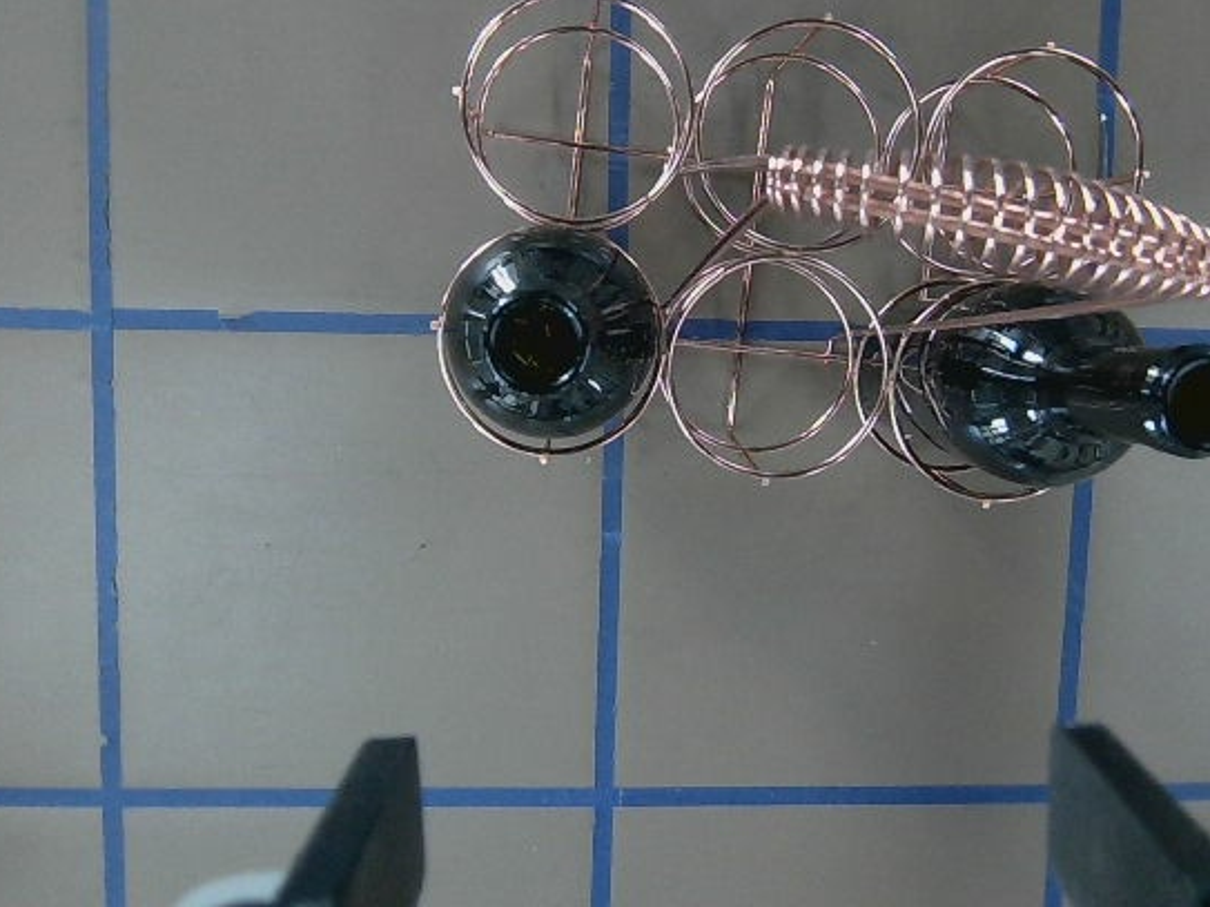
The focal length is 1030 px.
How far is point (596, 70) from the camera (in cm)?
49.2
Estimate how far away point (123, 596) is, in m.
0.504
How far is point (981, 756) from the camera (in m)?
0.536
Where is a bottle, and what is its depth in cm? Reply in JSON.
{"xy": [1039, 404], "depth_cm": 33.1}
